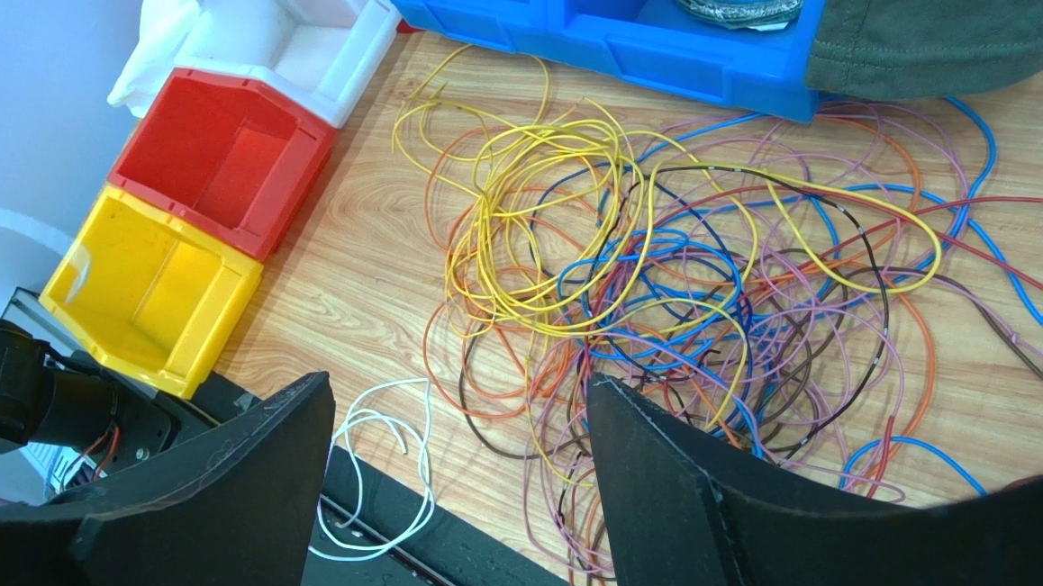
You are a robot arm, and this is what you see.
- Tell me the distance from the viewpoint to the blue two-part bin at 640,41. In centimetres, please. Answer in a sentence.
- Relative to the camera, the blue two-part bin at 640,41 sits at a depth of 31.2 cm.
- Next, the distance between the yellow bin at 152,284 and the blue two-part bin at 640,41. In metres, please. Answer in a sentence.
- The vector from the yellow bin at 152,284 to the blue two-part bin at 640,41 has a length of 0.477 m.
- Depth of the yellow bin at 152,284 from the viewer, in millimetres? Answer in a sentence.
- Measured from the camera, the yellow bin at 152,284 is 556 mm away.
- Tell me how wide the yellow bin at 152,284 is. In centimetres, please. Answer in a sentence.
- From the image, the width of the yellow bin at 152,284 is estimated at 12.1 cm.
